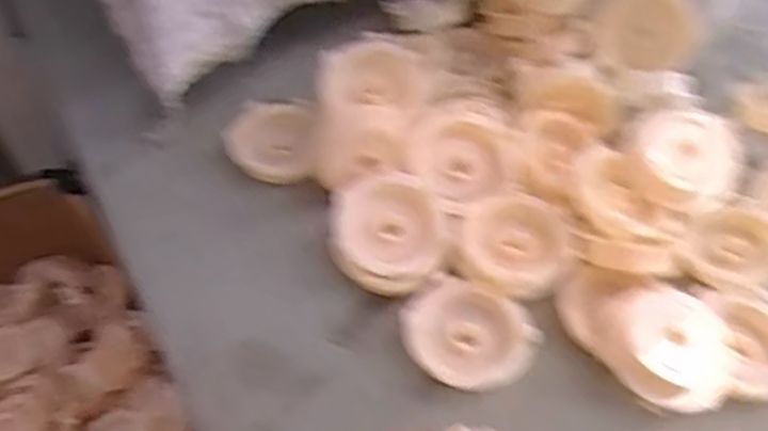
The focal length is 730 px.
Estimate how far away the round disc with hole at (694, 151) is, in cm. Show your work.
Endpoints: (631, 147), (744, 148)
Physical size ≈ 6.3 cm
Size in the image = √((744 − 631)² + (148 − 147)²) = 113 px
Distance from the camera = focal length × physical size ÷ size in the image = 730 × 6.3 ÷ 113 = 40.7 cm
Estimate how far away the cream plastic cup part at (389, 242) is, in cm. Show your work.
Endpoints: (390, 173), (390, 296)
Physical size ≈ 6.5 cm
Size in the image = 296 − 173 = 123 px
Distance from the camera = focal length × physical size ÷ size in the image = 730 × 6.5 ÷ 123 = 38.6 cm
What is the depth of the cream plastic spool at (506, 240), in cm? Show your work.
Endpoints: (456, 252), (571, 252)
Physical size ≈ 6.1 cm
Size in the image = 571 − 456 = 115 px
Distance from the camera = focal length × physical size ÷ size in the image = 730 × 6.1 ÷ 115 = 38.7 cm
